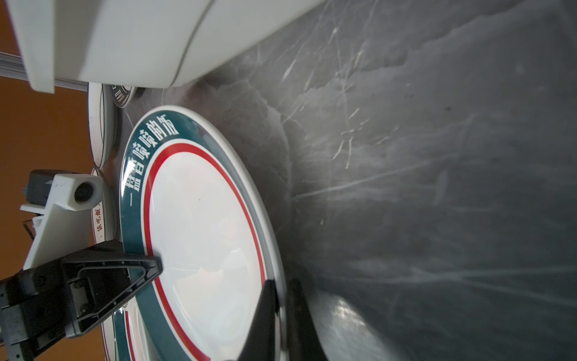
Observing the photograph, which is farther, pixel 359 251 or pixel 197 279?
pixel 197 279

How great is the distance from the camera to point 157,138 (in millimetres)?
151

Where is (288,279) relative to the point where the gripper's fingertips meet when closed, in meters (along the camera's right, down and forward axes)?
(0.005, 0.005, 0.022)

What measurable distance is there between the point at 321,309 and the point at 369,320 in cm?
2.4

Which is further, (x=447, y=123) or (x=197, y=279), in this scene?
(x=197, y=279)

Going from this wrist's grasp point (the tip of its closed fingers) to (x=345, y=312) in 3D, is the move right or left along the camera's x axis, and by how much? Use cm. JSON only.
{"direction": "right", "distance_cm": 3.1}

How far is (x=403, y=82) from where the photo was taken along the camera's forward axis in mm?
75

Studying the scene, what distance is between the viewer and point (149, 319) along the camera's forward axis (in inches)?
7.59

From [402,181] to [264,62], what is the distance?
96 mm

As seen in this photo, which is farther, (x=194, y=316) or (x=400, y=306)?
(x=194, y=316)

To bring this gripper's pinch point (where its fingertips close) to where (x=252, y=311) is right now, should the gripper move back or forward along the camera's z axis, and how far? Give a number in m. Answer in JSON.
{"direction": "forward", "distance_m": 0.026}

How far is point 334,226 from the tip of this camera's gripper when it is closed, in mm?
38

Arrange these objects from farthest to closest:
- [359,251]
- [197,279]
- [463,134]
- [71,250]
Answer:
[71,250], [197,279], [359,251], [463,134]

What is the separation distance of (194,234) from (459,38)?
0.173 metres

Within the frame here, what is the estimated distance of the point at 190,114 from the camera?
11.3cm

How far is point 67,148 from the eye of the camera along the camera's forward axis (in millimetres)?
603

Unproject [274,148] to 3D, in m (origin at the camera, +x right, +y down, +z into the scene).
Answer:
(-0.004, -0.014, 0.118)

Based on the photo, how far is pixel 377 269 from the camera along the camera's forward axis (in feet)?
0.275

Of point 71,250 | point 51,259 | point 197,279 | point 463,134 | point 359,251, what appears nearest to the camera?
point 463,134

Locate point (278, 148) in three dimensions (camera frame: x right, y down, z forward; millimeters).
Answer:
(-2, -14, 117)

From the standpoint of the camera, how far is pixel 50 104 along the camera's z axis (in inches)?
23.32

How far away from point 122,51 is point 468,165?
139 millimetres

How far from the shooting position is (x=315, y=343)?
60 millimetres

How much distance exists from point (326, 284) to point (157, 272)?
0.174m

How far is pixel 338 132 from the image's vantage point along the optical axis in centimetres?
9.2

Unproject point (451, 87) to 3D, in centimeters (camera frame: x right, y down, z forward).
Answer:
(5.5, -2.7, 6.6)
